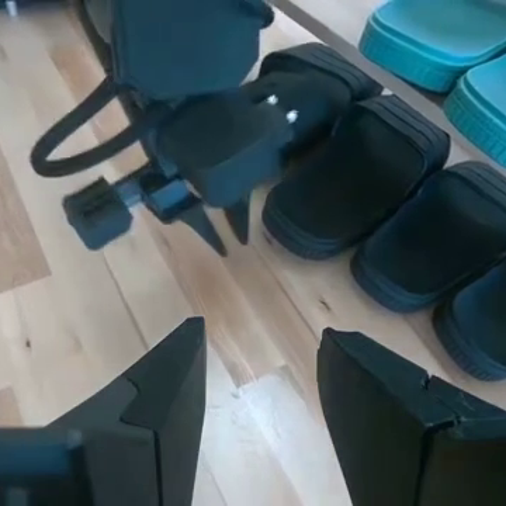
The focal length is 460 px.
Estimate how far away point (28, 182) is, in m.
0.416
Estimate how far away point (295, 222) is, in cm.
38.2
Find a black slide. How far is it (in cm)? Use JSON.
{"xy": [461, 224], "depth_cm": 40.6}
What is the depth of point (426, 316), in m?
0.383
